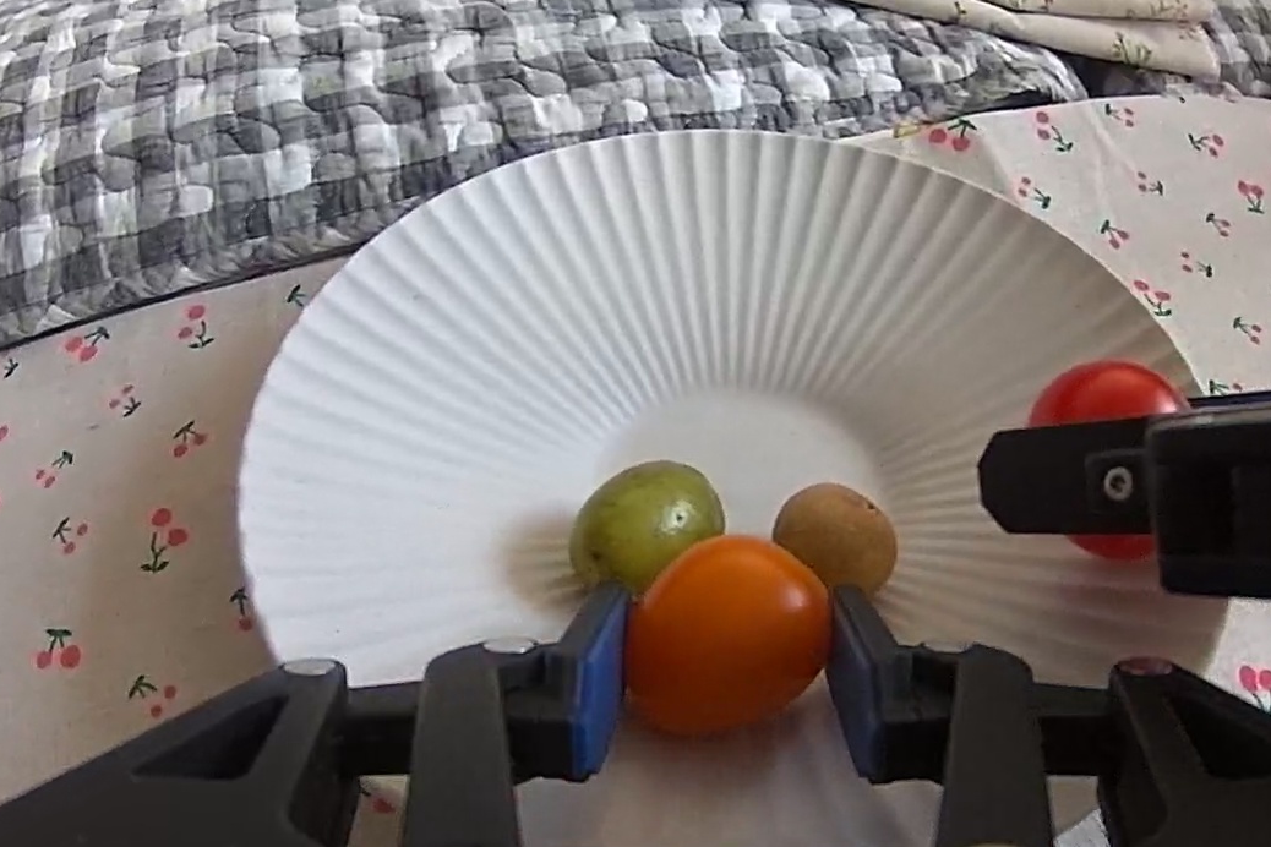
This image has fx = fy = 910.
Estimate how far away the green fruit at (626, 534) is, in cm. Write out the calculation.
Real size: about 3.3 cm
Opposite edges: (574, 573), (705, 477)
Apparent size = sqrt((705 - 574)^2 + (573 - 477)^2) = 162 px
Depth = focal length * real size / apparent size = 910 * 3.3 / 162 = 18.5 cm
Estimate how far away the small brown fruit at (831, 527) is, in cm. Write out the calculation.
Real size: about 2.6 cm
Opposite edges: (795, 495), (888, 579)
Apparent size = sqrt((888 - 795)^2 + (579 - 495)^2) = 125 px
Depth = focal length * real size / apparent size = 910 * 2.6 / 125 = 18.9 cm
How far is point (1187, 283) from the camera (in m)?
0.286
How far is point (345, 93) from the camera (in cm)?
27.7
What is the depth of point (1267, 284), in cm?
28.5
